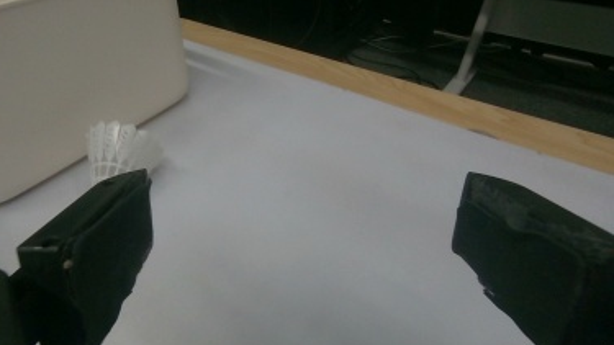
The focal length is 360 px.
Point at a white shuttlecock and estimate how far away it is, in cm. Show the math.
Pixel: (125, 151)
Opposite edges: (88, 155), (152, 140)
Span in pixels = √((152 − 88)² + (155 − 140)²) = 66 px
Real span ≈ 4.9 cm
Depth = focal length × real span / span in pixels = 360 × 4.9 / 66 = 26.7 cm
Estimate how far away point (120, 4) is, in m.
0.289
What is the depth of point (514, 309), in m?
0.073
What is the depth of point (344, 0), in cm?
172.9
